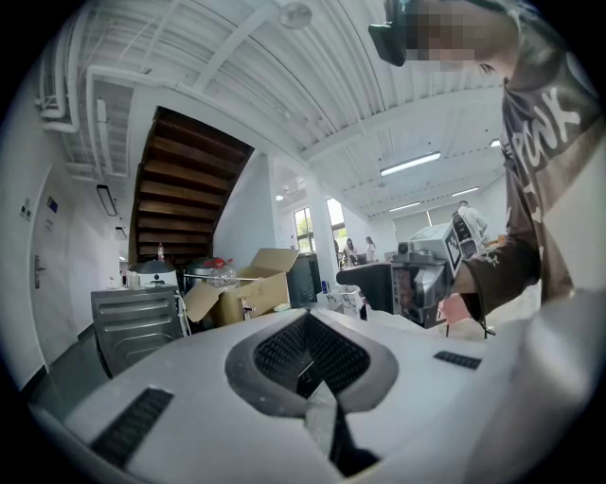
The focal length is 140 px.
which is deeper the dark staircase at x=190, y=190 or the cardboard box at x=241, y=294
It would be the dark staircase.
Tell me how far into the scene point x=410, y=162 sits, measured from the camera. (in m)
Close to 1.98 m.
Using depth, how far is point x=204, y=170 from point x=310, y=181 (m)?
About 1.63 m.
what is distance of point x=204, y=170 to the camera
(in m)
Approximately 1.58 m.
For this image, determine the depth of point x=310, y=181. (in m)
That's 2.36 m.
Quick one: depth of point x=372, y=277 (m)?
0.24 m.
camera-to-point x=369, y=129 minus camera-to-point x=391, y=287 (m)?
The gap is 1.31 m.
